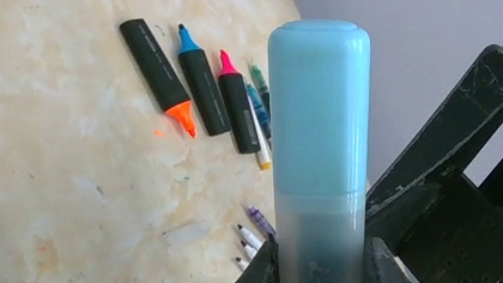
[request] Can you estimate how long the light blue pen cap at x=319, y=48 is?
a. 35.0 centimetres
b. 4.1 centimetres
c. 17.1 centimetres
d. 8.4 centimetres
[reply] b
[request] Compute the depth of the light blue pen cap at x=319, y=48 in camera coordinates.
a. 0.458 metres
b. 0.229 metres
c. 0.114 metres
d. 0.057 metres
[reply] c
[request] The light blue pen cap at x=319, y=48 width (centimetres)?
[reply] 2.3 centimetres
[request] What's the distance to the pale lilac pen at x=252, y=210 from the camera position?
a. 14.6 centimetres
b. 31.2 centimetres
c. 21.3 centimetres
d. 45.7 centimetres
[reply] d
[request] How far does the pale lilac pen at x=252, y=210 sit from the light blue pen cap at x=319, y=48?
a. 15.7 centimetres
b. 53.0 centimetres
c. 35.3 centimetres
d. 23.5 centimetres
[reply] c
